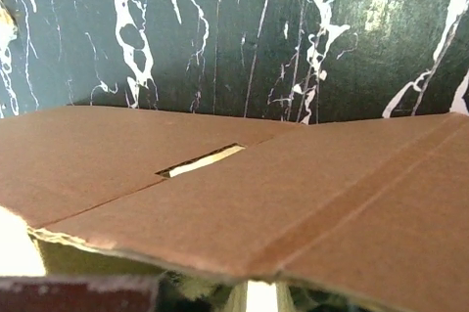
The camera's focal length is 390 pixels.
Input: how far left or right do the fingers have to go to be in line with the cardboard near (436, 219)
[centimetres]
Output: 2.4 centimeters to the right
